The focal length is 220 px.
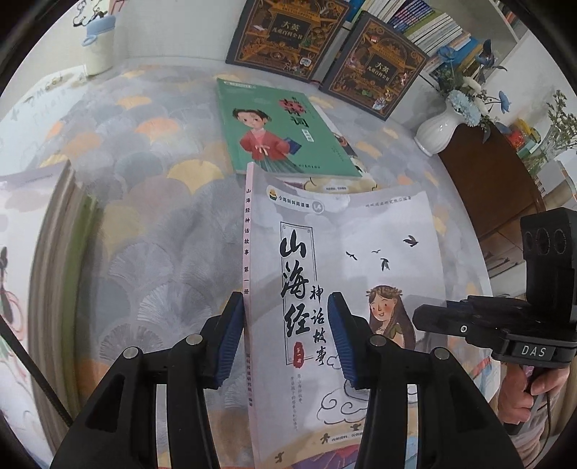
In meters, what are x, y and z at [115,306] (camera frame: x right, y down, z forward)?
(-0.126, 0.048, 0.122)

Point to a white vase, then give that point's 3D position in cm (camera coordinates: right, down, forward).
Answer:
(436,134), at (40.0, -28.3, 43.7)

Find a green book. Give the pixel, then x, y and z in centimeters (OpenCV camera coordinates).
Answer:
(285, 134), at (-0.1, -13.5, 25.8)

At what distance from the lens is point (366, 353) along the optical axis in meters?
0.069

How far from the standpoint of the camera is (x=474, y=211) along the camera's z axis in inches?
17.66

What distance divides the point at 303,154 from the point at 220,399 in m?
0.259

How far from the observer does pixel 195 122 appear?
22.8cm

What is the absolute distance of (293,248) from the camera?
5.67 inches

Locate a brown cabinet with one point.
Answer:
(494, 191)

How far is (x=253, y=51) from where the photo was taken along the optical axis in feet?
1.104

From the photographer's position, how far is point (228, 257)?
0.174 m

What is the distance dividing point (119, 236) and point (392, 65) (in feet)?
1.919

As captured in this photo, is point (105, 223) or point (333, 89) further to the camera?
point (333, 89)

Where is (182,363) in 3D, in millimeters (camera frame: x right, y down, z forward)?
(-35, 41, 61)

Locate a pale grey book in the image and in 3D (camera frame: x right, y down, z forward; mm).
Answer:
(361, 235), at (60, -5, 169)

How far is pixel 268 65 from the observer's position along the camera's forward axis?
37.2 cm

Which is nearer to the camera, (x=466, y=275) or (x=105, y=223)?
(x=105, y=223)

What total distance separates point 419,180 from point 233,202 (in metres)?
0.373

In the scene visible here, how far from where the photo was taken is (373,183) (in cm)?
29.3

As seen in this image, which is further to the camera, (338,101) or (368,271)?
(338,101)

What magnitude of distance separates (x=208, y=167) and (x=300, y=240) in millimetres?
128

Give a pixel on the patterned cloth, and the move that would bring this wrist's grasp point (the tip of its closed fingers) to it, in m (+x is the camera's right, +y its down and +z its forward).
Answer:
(144,217), offset (-0.120, -0.055, 0.030)
